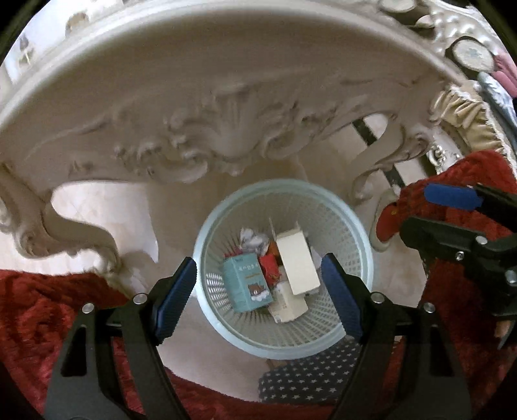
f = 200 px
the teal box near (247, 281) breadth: 2.5 in
